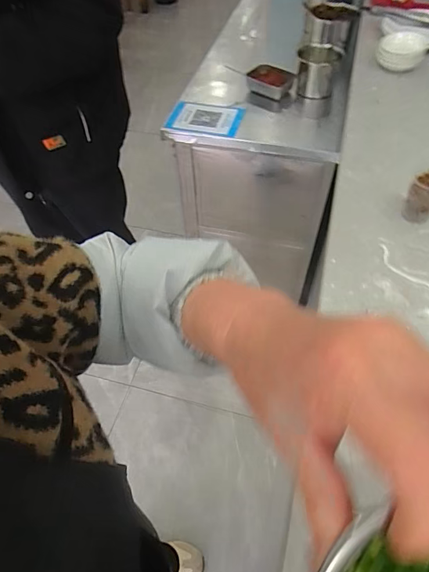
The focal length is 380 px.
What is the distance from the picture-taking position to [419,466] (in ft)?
0.35

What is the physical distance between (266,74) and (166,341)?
110.0 centimetres

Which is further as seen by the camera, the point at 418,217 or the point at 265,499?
the point at 265,499

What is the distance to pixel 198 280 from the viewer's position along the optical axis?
0.846 ft

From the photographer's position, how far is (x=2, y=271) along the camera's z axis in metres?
0.24

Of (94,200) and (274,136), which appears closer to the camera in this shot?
(94,200)

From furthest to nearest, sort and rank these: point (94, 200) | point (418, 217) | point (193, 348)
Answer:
point (94, 200) > point (418, 217) > point (193, 348)

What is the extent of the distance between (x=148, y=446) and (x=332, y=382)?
126.4 centimetres

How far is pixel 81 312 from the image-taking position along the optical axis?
0.908 ft

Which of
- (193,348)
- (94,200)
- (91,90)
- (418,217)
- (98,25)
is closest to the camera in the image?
(193,348)

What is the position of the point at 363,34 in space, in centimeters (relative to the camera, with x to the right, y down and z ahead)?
(40.1, -67.4, 106.4)

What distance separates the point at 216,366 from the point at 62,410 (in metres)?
0.11

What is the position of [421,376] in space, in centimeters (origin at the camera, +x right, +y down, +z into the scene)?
(7.0, 3.1, 12.8)

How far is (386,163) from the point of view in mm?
705

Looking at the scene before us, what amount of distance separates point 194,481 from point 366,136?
1.08 meters

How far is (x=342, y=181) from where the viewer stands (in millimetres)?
699

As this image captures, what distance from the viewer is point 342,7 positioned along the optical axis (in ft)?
4.12

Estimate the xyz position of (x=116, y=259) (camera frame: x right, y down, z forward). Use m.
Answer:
(-0.082, -0.022, 0.319)

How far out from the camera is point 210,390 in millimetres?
1371

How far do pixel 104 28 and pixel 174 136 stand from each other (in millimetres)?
397

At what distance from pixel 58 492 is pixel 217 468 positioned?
111.4cm

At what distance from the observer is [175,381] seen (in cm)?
139.7
